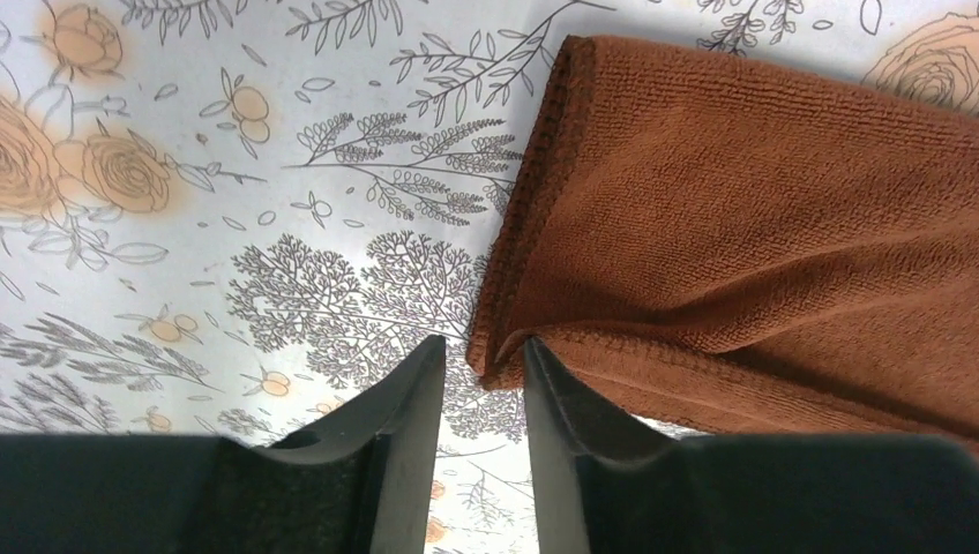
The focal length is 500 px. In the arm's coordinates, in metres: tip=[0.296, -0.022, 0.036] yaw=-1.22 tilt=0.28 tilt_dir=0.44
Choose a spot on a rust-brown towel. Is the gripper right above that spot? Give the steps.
Rust-brown towel: at (735, 259)
Going straight down, the gripper lands at: (486, 293)
Offset right in the image ≈ 0.078 m
Offset up in the image ≈ 0.019 m
Image right, in the arm's axes = (cos(yaw), sin(yaw)) = (cos(-1.22), sin(-1.22)) = (0.344, -0.939)
Image up, in the arm's axes = (-sin(yaw), cos(yaw)) = (0.939, 0.344)
Move = offset right * image right + offset up * image up = 0.078 * (0.344, -0.939) + 0.019 * (0.939, 0.344) = (0.045, -0.067) m
Goal = tip + move = (0.296, -0.022) + (0.045, -0.067) = (0.341, -0.089) m
Distance to move = sqrt(0.045^2 + (-0.067)^2) = 0.081 m
Lined up (within 0.02 m)? 0.081 >= 0.02, so no
